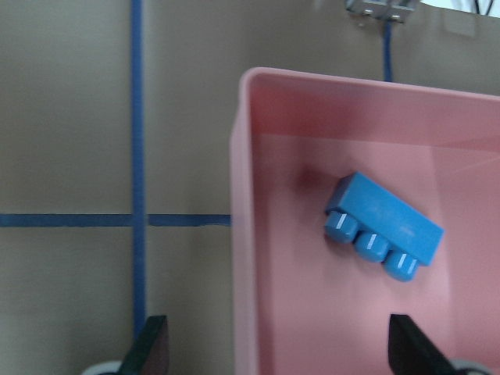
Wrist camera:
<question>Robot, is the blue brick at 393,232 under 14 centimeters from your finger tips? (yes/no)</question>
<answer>No</answer>
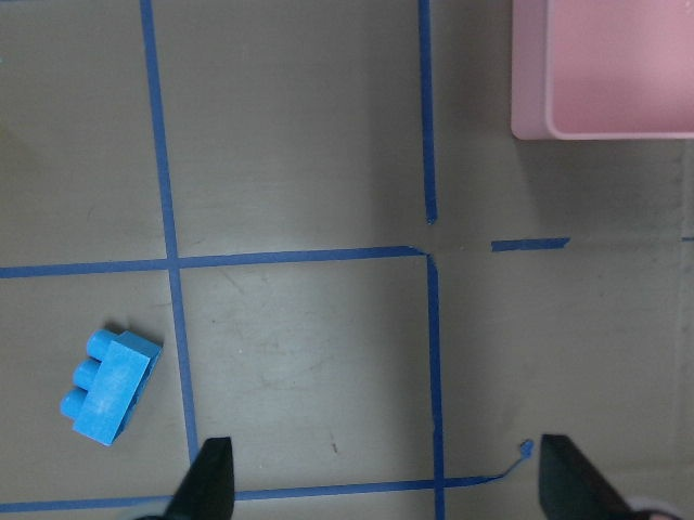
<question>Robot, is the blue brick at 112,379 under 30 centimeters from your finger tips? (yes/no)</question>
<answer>No</answer>
